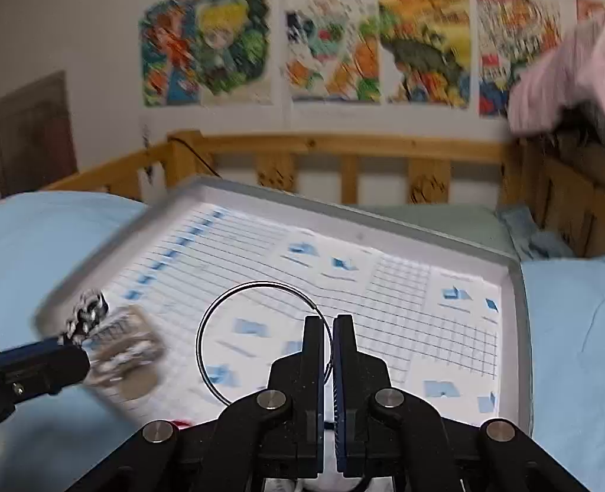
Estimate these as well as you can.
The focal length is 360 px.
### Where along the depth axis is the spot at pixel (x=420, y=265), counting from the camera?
About 0.334 m

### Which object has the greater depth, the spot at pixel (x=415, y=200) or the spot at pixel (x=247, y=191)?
The spot at pixel (x=415, y=200)

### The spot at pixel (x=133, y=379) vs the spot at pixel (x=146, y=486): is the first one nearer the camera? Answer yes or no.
No

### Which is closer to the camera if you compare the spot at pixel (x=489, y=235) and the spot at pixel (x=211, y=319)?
The spot at pixel (x=211, y=319)

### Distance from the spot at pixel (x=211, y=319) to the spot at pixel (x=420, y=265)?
About 0.197 m

